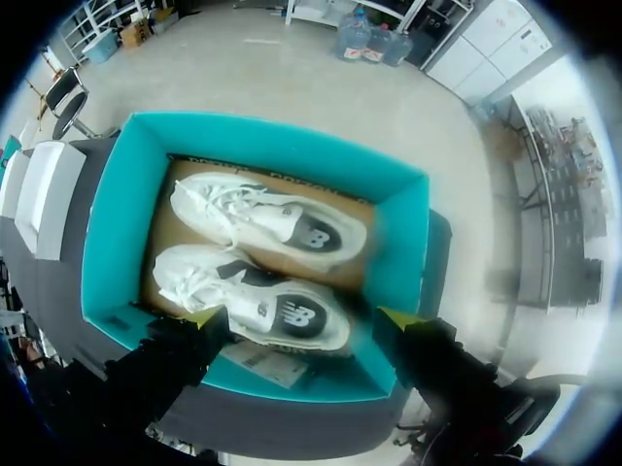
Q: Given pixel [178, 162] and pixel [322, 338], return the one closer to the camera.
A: Going with pixel [322, 338].
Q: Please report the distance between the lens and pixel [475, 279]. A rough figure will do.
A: Around 51 in.
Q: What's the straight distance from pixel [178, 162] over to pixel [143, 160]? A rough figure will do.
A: About 4 in apart.
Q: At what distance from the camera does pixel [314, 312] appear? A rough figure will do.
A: It's 11 in away.
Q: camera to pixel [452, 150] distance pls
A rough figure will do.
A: It's roughly 56 in from the lens.
